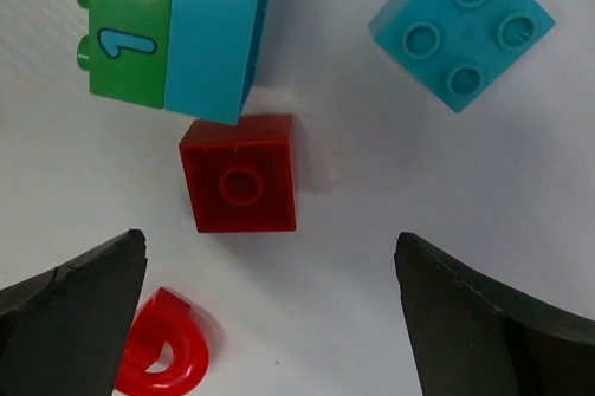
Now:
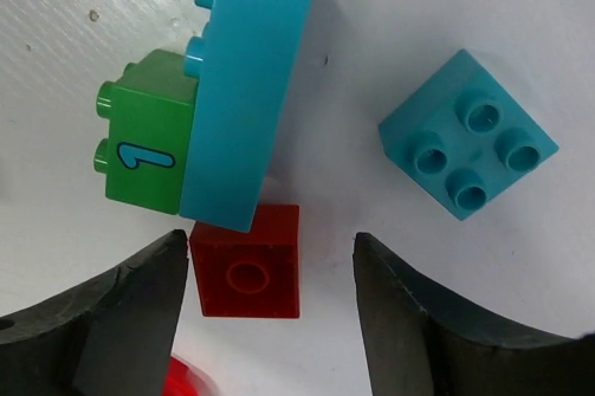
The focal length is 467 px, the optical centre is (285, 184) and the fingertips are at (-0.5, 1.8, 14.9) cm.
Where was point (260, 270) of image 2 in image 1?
[253, 177]
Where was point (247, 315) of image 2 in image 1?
[242, 227]
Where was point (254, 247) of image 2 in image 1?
[245, 150]
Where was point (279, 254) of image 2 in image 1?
[271, 158]
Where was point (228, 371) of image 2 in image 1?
[232, 307]
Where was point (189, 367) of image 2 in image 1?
[191, 305]
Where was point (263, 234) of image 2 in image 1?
[251, 130]
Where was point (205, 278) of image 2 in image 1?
[197, 190]
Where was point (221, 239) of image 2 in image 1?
[211, 141]
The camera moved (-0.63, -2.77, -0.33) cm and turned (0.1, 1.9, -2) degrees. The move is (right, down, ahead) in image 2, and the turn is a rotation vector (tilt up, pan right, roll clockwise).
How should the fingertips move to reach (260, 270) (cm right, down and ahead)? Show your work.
Same point in image 1: (253, 177)
Lens distortion: small
Corrected for the turn = (253, 177) rotated by (-0.1, -1.9, 2) degrees = (238, 176)
Shift in y = 176 - 270 = -94 px
Pixels from centre = 176 - 184 = -8 px
Depth = (focal length × move down - pixels from centre × move ahead) / shift = (467 × (-2.77) - (-8) × (-0.33)) / (-94) = (-1293.59 - 2.64) / (-94) = -1296.23 / (-94) = 13.8 cm
Right of the camera = (x - centre x) × depth / focal length = (260 - 285) × 13.8 / 467 = -0.7 cm
Down from the camera = (y - centre y) × depth / focal length = (270 - 184) × 13.8 / 467 = 2.5 cm
Offset = (right, down, depth) - fingertips = (-0.7, 2.5, 13.8) - (-0.5, 1.8, 14.9) = (-0.2, 0.7, -1.1) cm
Is that point where the fingertips would close? yes
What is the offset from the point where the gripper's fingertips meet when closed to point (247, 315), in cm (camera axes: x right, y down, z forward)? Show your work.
Same point in image 1: (242, 227)
Lens distortion: small
Corrected for the turn = (242, 227) rotated by (-0.1, -1.9, 2) degrees = (225, 226)
Shift in y = 226 - 315 = -89 px
Pixels from centre = 226 - 184 = 42 px
Depth = (focal length × move down - pixels from centre × move ahead) / shift = (467 × (-2.77) - 42 × (-0.33)) / (-89) = (-1293.59 - (-13.86)) / (-89) = -1279.73 / (-89) = 14.4 cm
Right of the camera = (x - centre x) × depth / focal length = (247 - 285) × 14.4 / 467 = -1.2 cm
Down from the camera = (y - centre y) × depth / focal length = (315 - 184) × 14.4 / 467 = 4.0 cm
Offset = (right, down, depth) - fingertips = (-1.2, 4.0, 14.4) - (-0.5, 1.8, 14.9) = (-0.7, 2.2, -0.5) cm
Is that point where the fingertips would close? maybe
